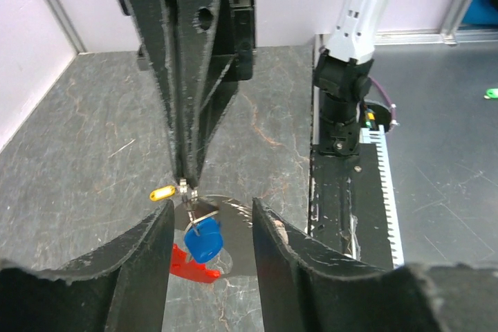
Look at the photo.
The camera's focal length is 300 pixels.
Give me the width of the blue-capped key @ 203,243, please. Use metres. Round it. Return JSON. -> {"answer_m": 0.02}
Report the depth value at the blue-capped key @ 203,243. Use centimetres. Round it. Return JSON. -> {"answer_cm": 18}
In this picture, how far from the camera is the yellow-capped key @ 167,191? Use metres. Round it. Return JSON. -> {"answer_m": 0.55}
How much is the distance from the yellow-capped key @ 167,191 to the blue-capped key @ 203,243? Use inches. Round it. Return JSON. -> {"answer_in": 15}
